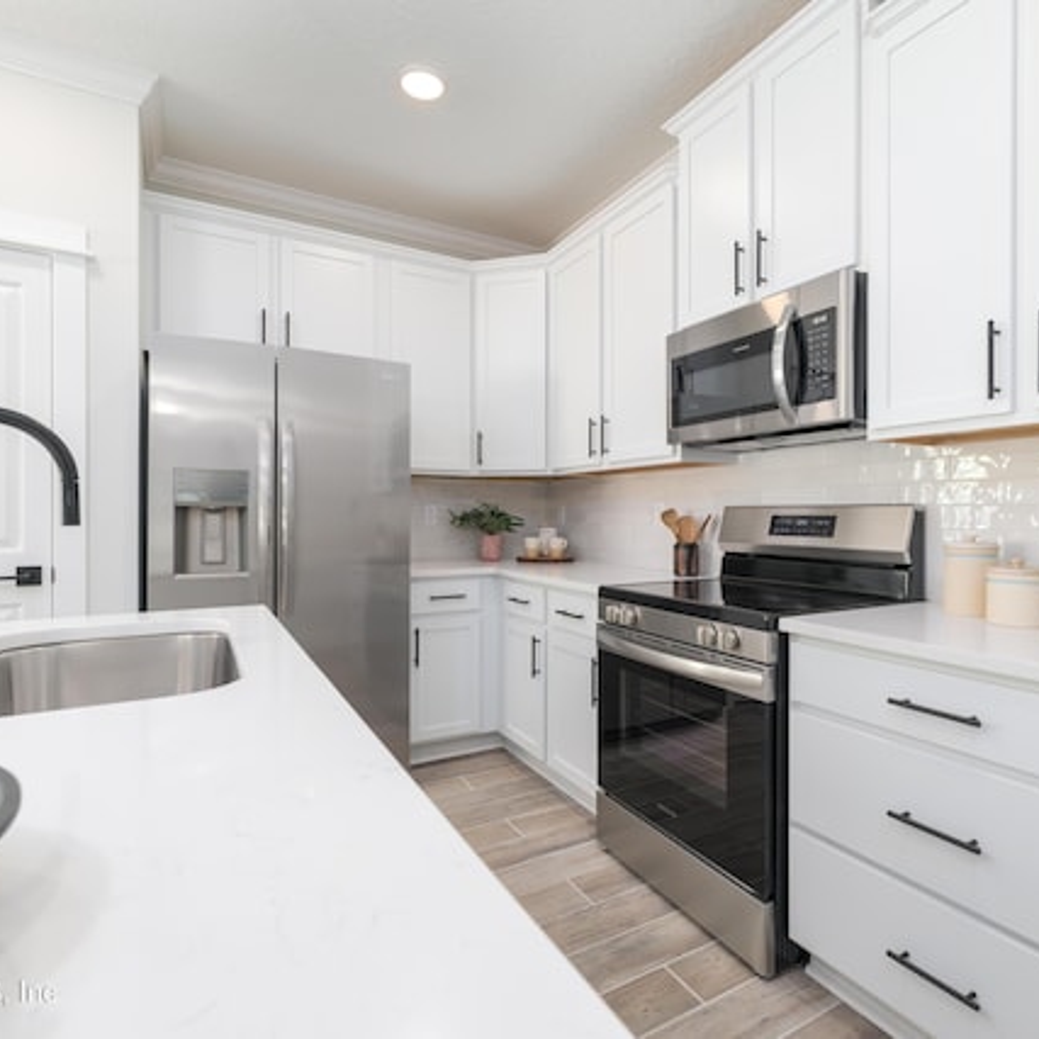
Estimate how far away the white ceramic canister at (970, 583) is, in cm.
172.9
